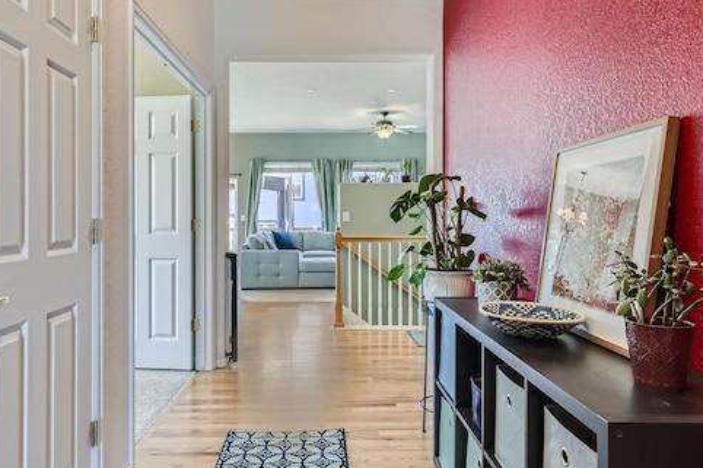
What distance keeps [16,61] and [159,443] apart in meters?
1.91

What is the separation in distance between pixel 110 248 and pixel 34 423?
0.68 m

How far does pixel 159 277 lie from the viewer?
3.52 metres

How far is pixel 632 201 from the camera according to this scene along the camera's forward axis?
4.62 ft

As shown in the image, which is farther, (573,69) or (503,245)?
(503,245)

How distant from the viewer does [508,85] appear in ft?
7.94

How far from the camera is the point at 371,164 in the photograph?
9.43m

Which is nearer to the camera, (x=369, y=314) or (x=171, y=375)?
(x=171, y=375)

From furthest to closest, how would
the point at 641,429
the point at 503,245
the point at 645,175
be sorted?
the point at 503,245
the point at 645,175
the point at 641,429

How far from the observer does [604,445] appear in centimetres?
94

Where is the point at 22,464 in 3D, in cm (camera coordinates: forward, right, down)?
(139, -92, 64)

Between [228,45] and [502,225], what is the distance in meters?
2.33

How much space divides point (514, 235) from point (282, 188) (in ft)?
24.5

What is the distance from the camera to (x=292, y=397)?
3155 millimetres

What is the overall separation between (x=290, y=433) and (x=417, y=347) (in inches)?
69.7

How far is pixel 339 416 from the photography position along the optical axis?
2.85m

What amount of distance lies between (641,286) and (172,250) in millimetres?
3050

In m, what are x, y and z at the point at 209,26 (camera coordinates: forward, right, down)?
(3.39, -0.99, -1.44)

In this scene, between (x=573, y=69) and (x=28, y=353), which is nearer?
(x=28, y=353)

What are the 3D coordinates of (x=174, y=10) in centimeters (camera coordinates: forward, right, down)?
(263, -96, -121)

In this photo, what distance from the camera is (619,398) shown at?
3.43ft

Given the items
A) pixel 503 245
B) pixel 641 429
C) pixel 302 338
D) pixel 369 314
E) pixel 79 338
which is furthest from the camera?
pixel 369 314

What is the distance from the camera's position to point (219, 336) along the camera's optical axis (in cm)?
368
